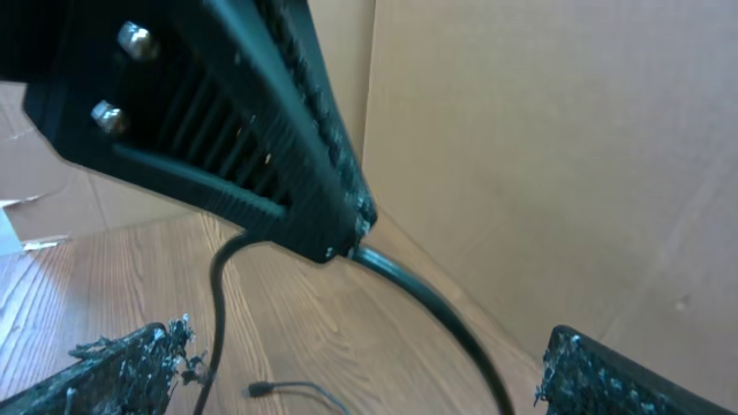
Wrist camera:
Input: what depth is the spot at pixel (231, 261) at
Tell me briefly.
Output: Close to 76.7 cm.
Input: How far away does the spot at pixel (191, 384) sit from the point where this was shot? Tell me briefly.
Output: 53.6 cm from the camera.
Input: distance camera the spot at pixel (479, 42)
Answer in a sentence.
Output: I'd estimate 57.2 cm.
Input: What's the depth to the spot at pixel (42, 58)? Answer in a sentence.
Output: It's roughly 8.6 cm from the lens.
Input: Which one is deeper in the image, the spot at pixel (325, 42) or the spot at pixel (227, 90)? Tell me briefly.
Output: The spot at pixel (325, 42).
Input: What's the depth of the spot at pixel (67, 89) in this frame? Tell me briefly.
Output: Approximately 8.3 cm.
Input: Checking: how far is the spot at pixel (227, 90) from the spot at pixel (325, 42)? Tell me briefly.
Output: About 87.3 cm apart.
